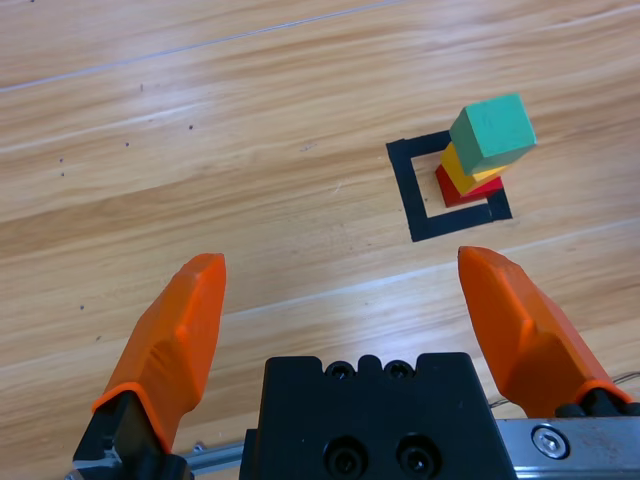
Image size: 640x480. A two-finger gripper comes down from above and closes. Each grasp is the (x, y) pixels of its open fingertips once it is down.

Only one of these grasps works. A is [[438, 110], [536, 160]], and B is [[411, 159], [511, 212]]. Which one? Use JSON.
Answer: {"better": "A", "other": "slips"}

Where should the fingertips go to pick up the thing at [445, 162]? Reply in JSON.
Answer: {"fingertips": [[452, 106], [522, 174]]}

